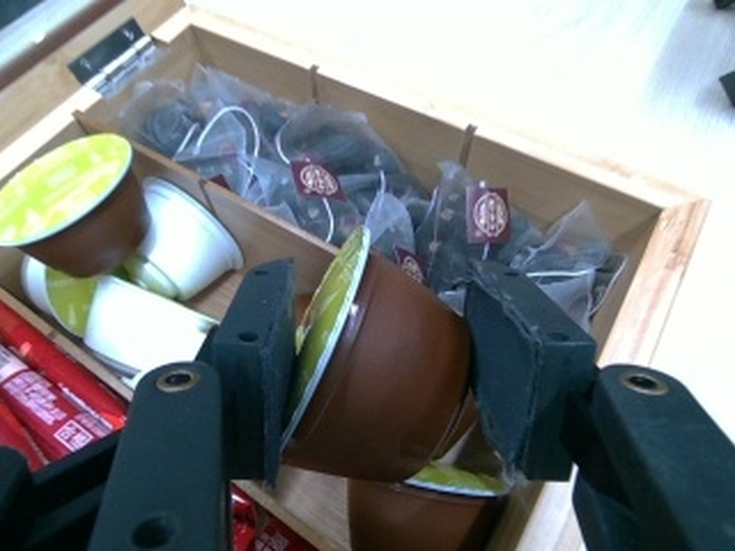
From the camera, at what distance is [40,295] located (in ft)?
0.591

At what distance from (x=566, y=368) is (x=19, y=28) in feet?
1.437

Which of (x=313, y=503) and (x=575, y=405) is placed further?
(x=313, y=503)

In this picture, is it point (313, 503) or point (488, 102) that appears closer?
point (313, 503)

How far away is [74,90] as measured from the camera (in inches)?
7.90

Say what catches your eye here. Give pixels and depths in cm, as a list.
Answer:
- tea bags (336,161): 20.0 cm
- brown coffee capsule (382,370): 8.5 cm

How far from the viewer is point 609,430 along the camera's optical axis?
0.217 feet

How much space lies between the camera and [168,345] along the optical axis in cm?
16.9

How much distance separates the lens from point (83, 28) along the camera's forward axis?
0.202 metres

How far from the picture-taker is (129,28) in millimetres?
214

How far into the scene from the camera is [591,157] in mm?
174

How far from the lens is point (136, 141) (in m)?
0.199

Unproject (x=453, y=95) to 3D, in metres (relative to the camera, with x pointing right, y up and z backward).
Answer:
(0.051, 0.107, -0.300)

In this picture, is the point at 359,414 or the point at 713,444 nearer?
the point at 713,444

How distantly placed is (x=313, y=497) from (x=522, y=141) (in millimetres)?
150

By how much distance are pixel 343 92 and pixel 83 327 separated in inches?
5.41

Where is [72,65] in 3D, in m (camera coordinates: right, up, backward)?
(-0.123, 0.087, -0.199)

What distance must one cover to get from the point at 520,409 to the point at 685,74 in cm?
31.2
